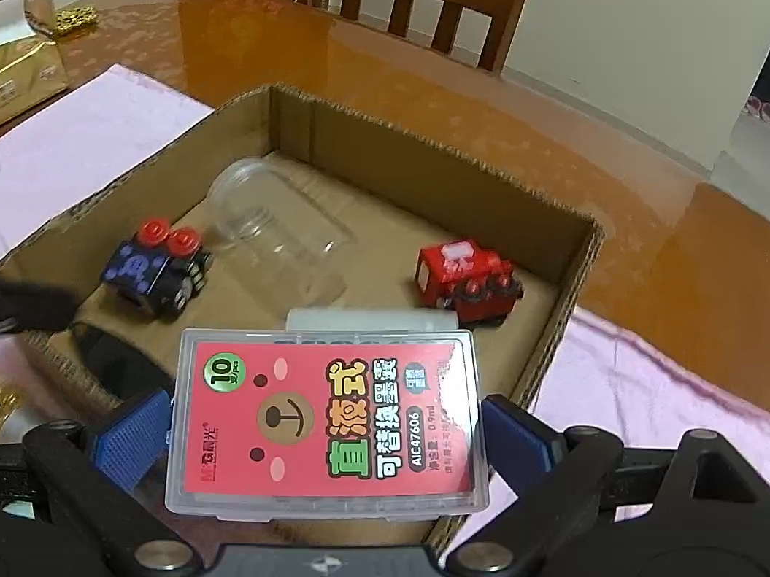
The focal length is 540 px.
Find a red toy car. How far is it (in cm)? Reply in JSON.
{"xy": [467, 280], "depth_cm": 30.4}
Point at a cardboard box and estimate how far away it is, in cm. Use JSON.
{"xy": [402, 191], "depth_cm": 37.3}
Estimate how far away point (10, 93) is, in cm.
44.6
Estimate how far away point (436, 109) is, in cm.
49.4
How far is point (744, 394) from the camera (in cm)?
30.0
